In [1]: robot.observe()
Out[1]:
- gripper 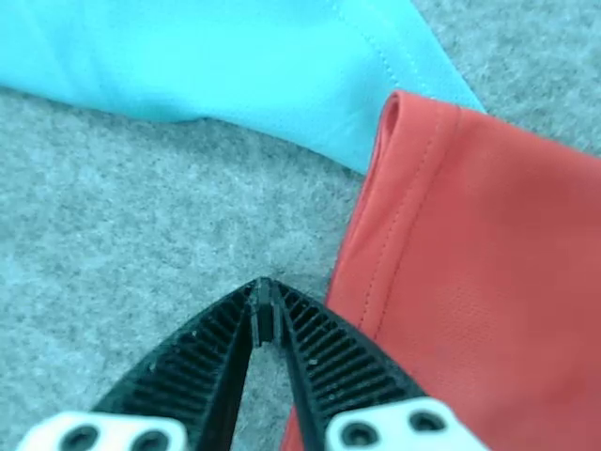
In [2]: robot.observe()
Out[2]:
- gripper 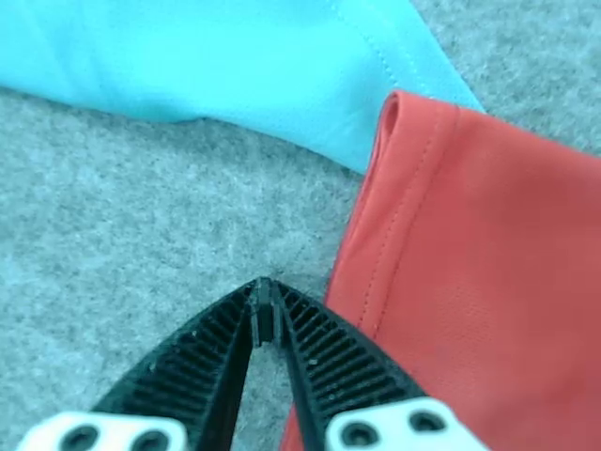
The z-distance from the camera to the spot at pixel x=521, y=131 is 11.5 centimetres.
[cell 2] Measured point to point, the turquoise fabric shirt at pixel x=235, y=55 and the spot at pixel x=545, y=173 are 8.9 centimetres apart.
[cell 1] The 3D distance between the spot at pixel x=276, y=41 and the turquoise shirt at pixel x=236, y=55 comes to 1.1 centimetres.
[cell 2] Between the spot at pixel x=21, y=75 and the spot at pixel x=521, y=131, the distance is 13.5 centimetres.
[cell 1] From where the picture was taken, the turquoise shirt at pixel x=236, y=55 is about 11.0 centimetres away.
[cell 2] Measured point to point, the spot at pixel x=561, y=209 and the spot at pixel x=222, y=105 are 9.8 centimetres apart.
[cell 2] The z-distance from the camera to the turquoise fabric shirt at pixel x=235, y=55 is 11.1 centimetres.
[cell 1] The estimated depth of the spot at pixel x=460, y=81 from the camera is 12.4 centimetres.
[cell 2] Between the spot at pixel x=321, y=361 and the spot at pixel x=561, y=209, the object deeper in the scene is the spot at pixel x=561, y=209.
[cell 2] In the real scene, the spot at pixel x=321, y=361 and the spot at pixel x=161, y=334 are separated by 5.8 centimetres, point to point.
